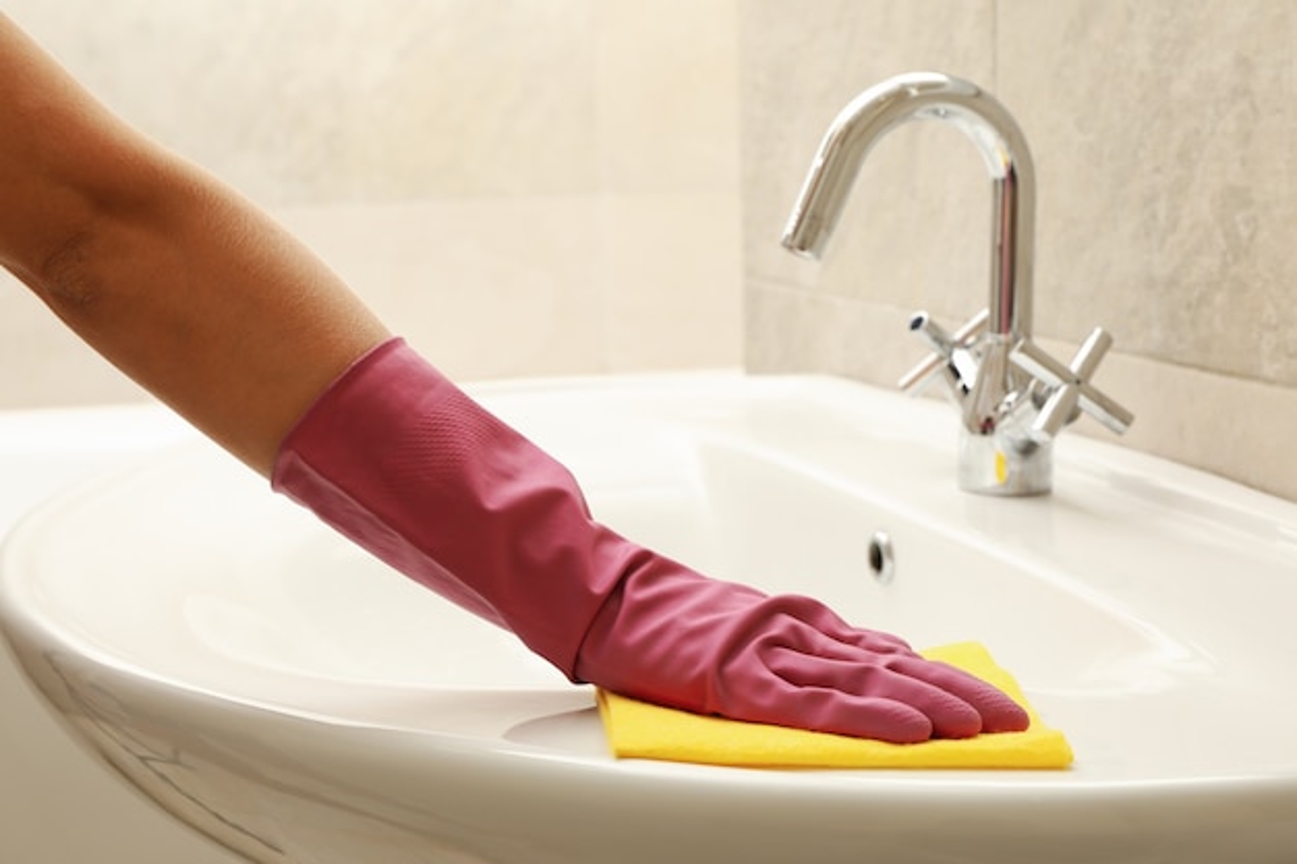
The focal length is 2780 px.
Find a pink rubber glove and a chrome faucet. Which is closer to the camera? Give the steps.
Pink rubber glove: pixel (595, 577), depth ≈ 105.5 cm
Chrome faucet: pixel (995, 334), depth ≈ 141.8 cm
Depths: 105.5 < 141.8
Closer: pink rubber glove
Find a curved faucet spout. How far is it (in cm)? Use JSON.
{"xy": [987, 141], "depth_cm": 140.2}
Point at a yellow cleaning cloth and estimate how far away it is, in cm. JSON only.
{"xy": [823, 746], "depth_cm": 97.0}
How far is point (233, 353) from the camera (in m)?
1.083
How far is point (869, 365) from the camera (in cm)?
185.4
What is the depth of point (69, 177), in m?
1.081
